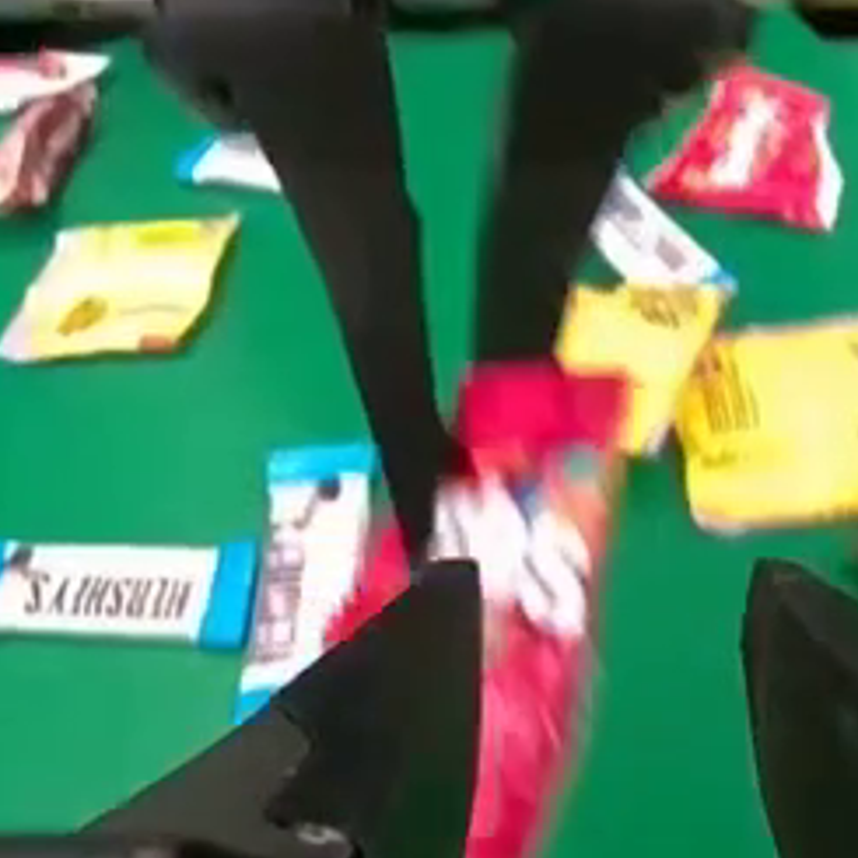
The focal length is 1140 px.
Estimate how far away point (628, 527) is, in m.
0.33
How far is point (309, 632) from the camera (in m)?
0.31
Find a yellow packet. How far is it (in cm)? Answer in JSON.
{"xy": [803, 414], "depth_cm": 34.1}
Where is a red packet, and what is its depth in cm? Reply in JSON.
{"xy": [751, 162], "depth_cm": 43.7}
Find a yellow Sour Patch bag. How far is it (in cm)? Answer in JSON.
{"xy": [642, 327], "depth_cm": 37.0}
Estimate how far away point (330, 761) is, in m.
0.07
